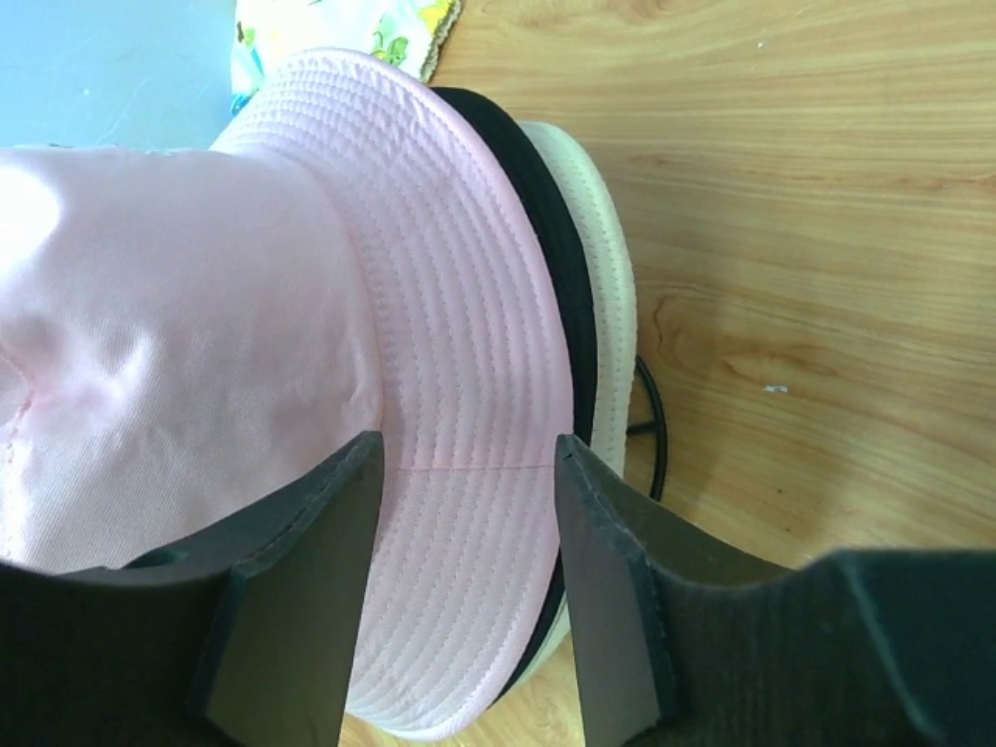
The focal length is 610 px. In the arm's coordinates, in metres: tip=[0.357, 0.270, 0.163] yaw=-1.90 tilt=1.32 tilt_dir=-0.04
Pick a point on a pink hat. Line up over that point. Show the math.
Pink hat: pixel (234, 307)
Where the gripper would land: (746, 498)
Offset right in the image ≈ -0.037 m
Offset up in the image ≈ 0.036 m
Image right, in the arm's axes = (cos(yaw), sin(yaw)) = (cos(-1.90), sin(-1.90)) = (-0.323, -0.946)
Image up, in the arm's axes = (-sin(yaw), cos(yaw)) = (0.946, -0.323)
Move = offset right × image right + offset up × image up = -0.037 × (-0.323, -0.946) + 0.036 × (0.946, -0.323) = (0.046, 0.023) m
Goal = tip + move = (0.357, 0.270) + (0.046, 0.023) = (0.403, 0.293) m
Length of the move = √(0.046² + 0.023²) = 0.051 m
Lined up to begin with (within 0.02 m)? 0.051 ≥ 0.02, so no
